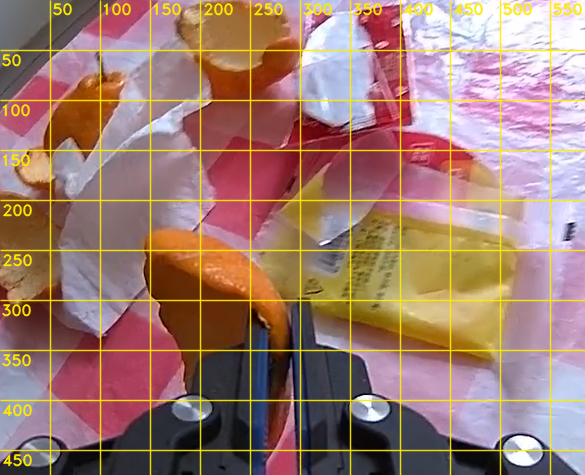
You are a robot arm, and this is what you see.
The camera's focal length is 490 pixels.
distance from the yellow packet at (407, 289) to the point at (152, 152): 12.4 cm
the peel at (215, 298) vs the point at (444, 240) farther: the point at (444, 240)
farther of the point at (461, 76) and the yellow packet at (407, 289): the point at (461, 76)
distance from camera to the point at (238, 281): 11.2 cm
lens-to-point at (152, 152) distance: 20.8 cm
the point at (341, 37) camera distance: 29.6 cm
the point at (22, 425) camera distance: 19.4 cm
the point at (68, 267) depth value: 21.0 cm
